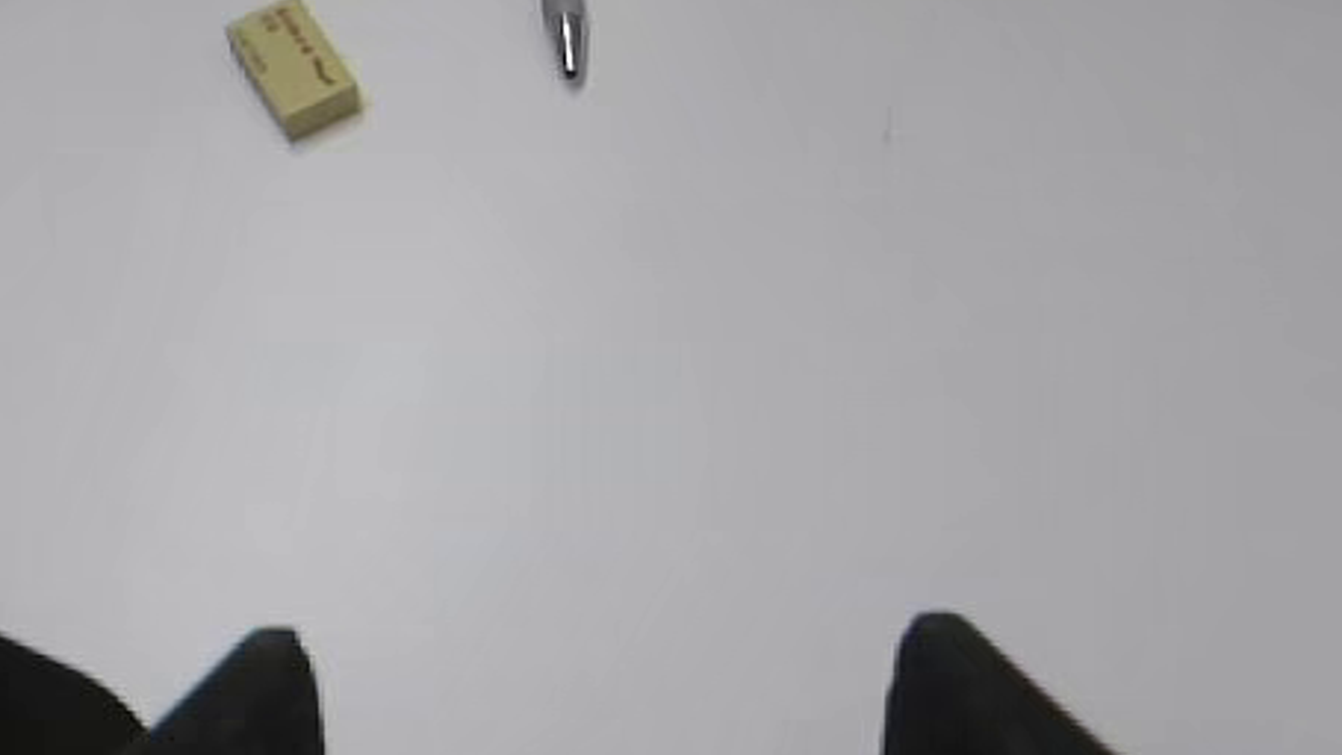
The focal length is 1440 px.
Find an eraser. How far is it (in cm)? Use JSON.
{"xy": [284, 54], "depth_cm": 36.2}
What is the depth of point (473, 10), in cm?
38.4
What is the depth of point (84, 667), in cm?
31.4
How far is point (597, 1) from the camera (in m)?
0.387
